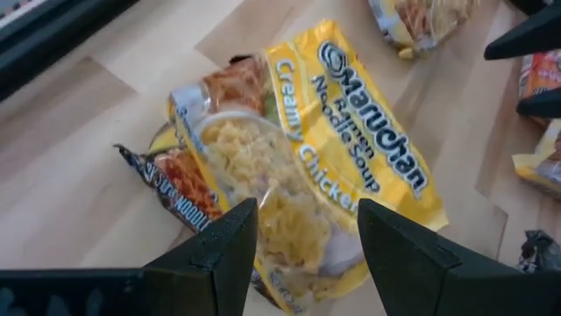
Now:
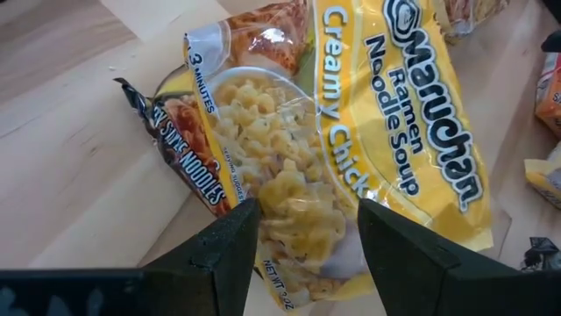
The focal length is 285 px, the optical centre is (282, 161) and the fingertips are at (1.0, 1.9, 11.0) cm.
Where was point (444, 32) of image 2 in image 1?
[410, 48]
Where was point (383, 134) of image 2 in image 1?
[341, 148]
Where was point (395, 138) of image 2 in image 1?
[352, 149]
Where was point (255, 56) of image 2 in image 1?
[229, 103]
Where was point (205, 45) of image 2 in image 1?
[188, 99]
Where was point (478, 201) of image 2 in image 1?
[426, 187]
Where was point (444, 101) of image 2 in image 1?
[380, 115]
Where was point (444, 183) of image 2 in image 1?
[398, 178]
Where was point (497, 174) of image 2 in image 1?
[486, 172]
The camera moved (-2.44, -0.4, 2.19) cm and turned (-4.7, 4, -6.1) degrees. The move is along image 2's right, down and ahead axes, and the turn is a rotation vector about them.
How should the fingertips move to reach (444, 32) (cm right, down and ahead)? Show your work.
In image 1: (410, 48)
Lens distortion: small
With the camera's turn undone = (410, 48) rotated by (4.7, -4, 6.1) degrees = (403, 37)
Shift in x = 403 − 444 = -41 px
Pixels from centre = 403 − 282 = 121 px
Depth = (focal length × move right − pixels from centre × move ahead) ÷ shift = (285 × (-2.44) − 121 × 2.19) ÷ (-41) = (-695.4 − 264.99) ÷ (-41) = -960.39 ÷ (-41) = 23.4 cm
Right of the camera ≈ 13.5 cm
Down from the camera ≈ -10.6 cm
From the fingertips = (right, down, depth) − fingertips = (13.5, -10.6, 23.4) − (1.0, 1.9, 11.0) = (12.5, -12.5, 12.4) cm
Between the fingers? no
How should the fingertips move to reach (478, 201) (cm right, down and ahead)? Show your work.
In image 1: (426, 187)
Lens distortion: small
With the camera's turn undone = (426, 187) rotated by (4.7, -4, 6.1) degrees = (399, 177)
Shift in x = 399 − 478 = -79 px
Pixels from centre = 399 − 282 = 117 px
Depth = (focal length × move right − pixels from centre × move ahead) ÷ shift = (285 × (-2.44) − 117 × 2.19) ÷ (-79) = (-695.4 − 256.23) ÷ (-79) = -951.63 ÷ (-79) = 12.0 cm
Right of the camera = (x − centre x) × depth ÷ focal length = (478 − 282) × 12.0 ÷ 285 = 8.3 cm
Down from the camera = (y − centre y) × depth ÷ focal length = (201 − 161) × 12.0 ÷ 285 = 1.7 cm
From the fingertips = (right, down, depth) − fingertips = (8.3, 1.7, 12.0) − (1.0, 1.9, 11.0) = (7.3, -0.2, 1.0) cm
Between the fingers? no
